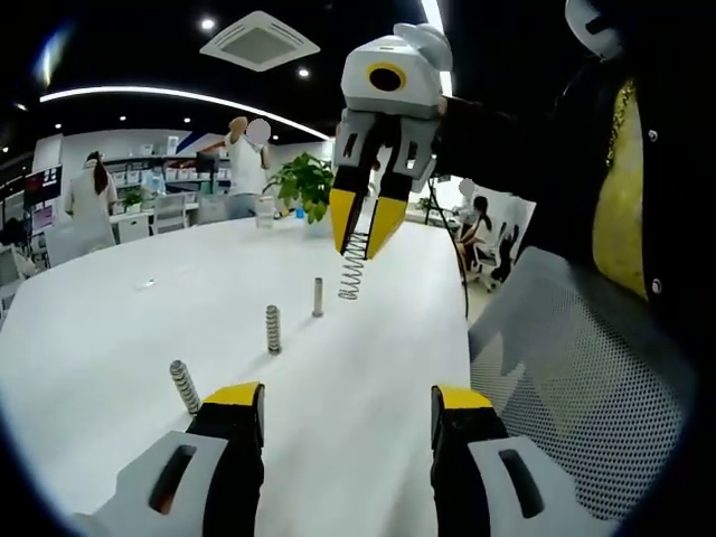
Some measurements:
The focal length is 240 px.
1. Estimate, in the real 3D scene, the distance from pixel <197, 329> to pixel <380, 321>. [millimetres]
266
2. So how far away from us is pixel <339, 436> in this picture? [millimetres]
161
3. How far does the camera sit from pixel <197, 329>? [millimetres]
265
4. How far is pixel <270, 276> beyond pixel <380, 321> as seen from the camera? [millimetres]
123
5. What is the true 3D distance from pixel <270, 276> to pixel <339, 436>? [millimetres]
374
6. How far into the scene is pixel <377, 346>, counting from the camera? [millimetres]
289
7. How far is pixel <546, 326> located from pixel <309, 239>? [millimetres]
785
